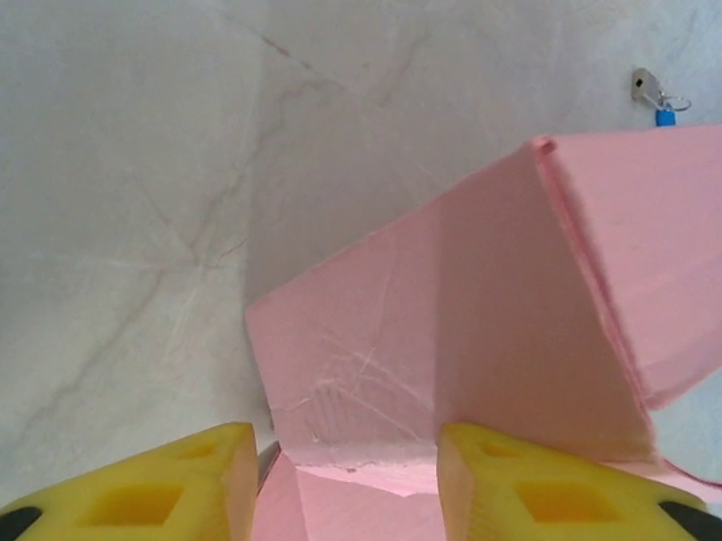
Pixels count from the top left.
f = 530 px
the point at (630,337) distance to camera	7 centimetres
the point at (215,485) or the point at (165,371) farther away	the point at (165,371)
estimated depth of the point at (289,442)	14 centimetres
the point at (215,485) distance from the point at (630,337)	6 centimetres
